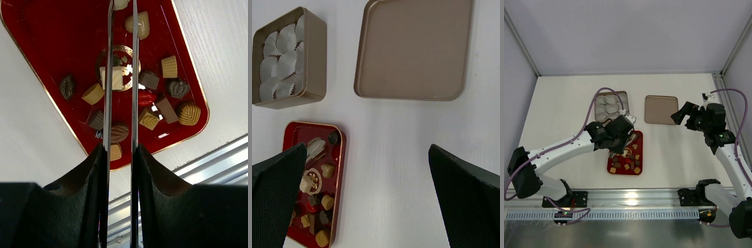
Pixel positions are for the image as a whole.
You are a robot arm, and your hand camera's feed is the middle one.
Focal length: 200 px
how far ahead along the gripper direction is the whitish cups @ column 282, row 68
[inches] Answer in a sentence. Looking down the gripper's axis, the fingertips are behind the whitish cups @ column 282, row 68 by 12.3 inches.
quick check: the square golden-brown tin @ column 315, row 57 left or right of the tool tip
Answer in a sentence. To bring the tool in line with the square golden-brown tin @ column 315, row 57, nudge it left.
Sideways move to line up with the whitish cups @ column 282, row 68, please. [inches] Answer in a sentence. Laterally, the whitish cups @ column 282, row 68 lies away from the gripper tips by 8.0 inches to the left.
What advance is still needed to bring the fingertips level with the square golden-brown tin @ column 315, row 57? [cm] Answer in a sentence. The forward offset of the square golden-brown tin @ column 315, row 57 from the gripper's fingertips along the tool axis is 28.0 centimeters.
